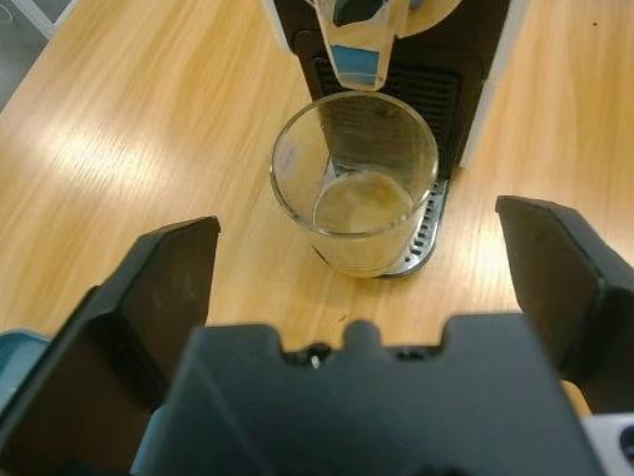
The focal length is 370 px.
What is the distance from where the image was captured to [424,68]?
160 mm

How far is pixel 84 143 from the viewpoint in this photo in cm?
33.8

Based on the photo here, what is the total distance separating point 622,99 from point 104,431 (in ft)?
1.173

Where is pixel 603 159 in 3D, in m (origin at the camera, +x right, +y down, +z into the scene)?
(0.204, -0.056, 0.247)

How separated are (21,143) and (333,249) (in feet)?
1.070

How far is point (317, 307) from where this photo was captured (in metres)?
0.250

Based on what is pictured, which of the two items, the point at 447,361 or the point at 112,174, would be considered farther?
the point at 112,174

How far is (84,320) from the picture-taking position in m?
0.074

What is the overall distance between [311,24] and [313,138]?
5.0 cm

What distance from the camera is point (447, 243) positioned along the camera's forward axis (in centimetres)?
24.8

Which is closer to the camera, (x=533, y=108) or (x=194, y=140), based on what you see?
(x=533, y=108)

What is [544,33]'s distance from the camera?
29.2cm

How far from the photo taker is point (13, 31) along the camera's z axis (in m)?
1.746

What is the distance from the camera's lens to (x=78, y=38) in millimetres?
388

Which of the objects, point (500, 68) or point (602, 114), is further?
point (602, 114)

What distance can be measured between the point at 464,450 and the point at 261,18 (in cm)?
39.3

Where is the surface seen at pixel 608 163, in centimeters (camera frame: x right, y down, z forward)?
(20.7, -5.3, 24.5)
